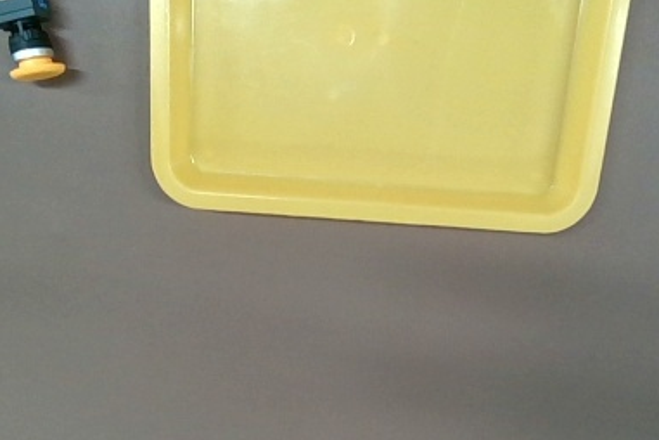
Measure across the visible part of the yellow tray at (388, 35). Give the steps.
True size ≈ 33.4 cm
Edges: (151, 45), (620, 45)
Apparent size = 620 − 151 = 469 px
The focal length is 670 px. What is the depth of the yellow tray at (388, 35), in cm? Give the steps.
Depth = focal length × true size ÷ apparent size = 670 × 33.4 ÷ 469 = 47.7 cm
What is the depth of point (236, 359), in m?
0.572
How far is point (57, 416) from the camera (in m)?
0.594
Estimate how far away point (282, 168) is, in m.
0.527
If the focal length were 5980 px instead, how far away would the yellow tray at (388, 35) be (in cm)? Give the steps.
Depth = focal length × true size ÷ apparent size = 5980 × 33.4 ÷ 469 = 425.9 cm
